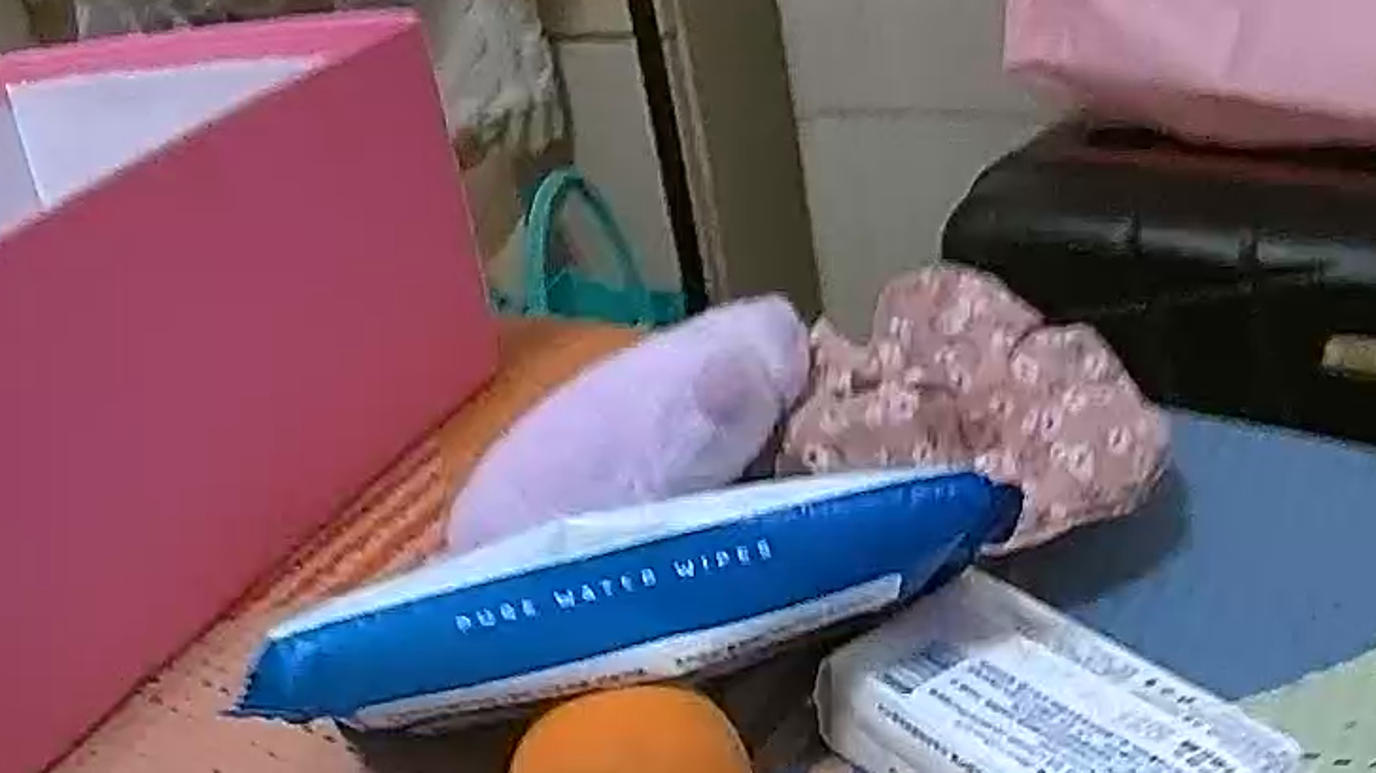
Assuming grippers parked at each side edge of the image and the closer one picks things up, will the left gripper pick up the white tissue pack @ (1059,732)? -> No
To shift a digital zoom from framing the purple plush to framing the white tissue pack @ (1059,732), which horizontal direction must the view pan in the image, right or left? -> Right
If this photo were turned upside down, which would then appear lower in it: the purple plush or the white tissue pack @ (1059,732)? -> The purple plush
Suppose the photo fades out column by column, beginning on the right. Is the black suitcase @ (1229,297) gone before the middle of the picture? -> Yes
